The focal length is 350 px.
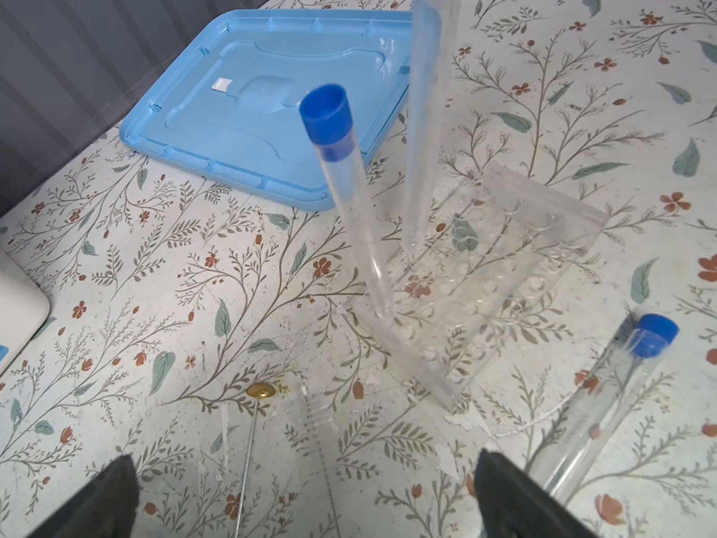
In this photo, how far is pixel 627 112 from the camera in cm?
29.2

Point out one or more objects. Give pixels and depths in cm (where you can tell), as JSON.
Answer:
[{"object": "leaning seated tube", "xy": [346, 196], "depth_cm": 13.6}, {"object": "clear rack", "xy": [502, 282]}]

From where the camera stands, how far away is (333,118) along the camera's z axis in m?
0.107

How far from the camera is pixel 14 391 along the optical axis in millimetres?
267

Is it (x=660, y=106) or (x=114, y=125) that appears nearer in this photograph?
(x=660, y=106)

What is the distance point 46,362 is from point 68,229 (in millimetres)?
153

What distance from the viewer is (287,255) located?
0.286 m

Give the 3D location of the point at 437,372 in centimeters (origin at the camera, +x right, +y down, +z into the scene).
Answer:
(4.7, 6.0, 22.3)

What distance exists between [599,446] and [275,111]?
367 millimetres

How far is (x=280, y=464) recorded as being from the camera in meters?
0.212

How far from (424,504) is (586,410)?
0.099 metres

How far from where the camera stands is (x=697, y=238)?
0.787ft

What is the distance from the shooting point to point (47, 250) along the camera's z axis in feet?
1.128

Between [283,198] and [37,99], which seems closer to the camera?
[283,198]

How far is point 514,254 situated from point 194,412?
247mm

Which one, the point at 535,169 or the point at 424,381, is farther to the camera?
the point at 535,169

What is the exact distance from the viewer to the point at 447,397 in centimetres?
21.5

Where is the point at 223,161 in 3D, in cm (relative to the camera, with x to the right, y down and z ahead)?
(-14.2, -10.4, 34.6)
